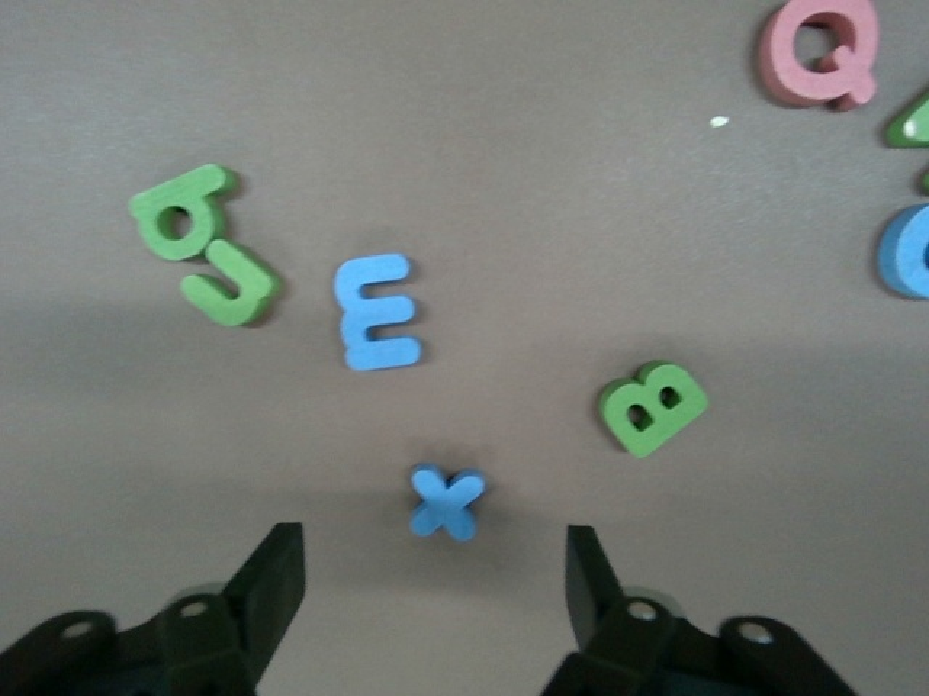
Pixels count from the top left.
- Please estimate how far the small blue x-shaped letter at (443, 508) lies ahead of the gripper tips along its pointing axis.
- 2.8 cm
